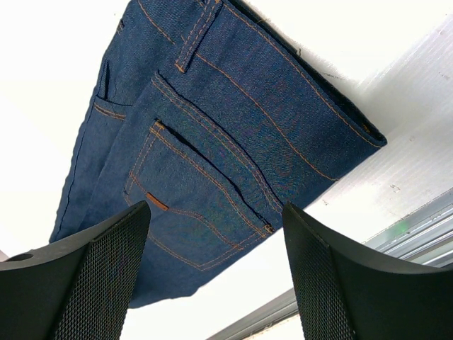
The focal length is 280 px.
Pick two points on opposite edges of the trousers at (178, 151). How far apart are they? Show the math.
Real size ≈ 22.7 cm
Opposite edges: (98, 78), (269, 234)
Size in the image = √((269 − 98)² + (234 − 78)²) = 231 px
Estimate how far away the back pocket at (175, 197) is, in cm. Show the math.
Real size ≈ 14.6 cm
Opposite edges: (136, 159), (235, 254)
Size in the image = √((235 − 136)² + (254 − 159)²) = 137 px
Depth = focal length × real size / size in the image = 280 × 14.6 / 137 = 29.8 cm
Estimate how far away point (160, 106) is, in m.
0.25
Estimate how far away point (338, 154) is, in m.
0.19
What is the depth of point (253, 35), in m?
0.18
